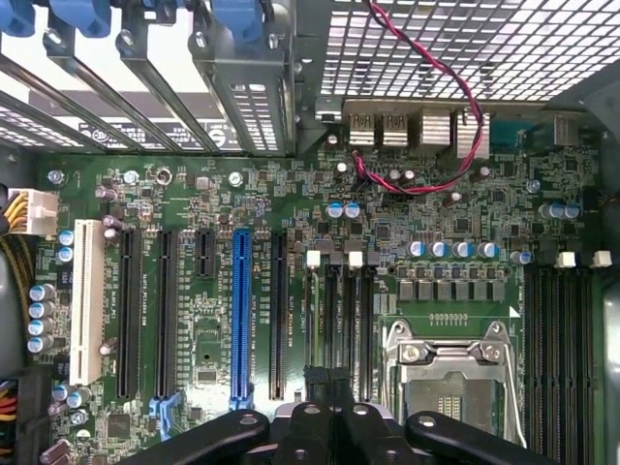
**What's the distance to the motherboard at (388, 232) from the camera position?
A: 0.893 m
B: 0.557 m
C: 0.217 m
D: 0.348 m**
C

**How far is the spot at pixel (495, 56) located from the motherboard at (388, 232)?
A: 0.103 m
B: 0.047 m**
A

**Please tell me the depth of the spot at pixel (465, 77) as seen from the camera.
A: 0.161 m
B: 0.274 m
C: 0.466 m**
A

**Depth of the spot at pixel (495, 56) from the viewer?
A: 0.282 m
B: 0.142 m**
B

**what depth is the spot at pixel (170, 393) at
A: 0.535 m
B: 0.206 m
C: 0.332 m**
B

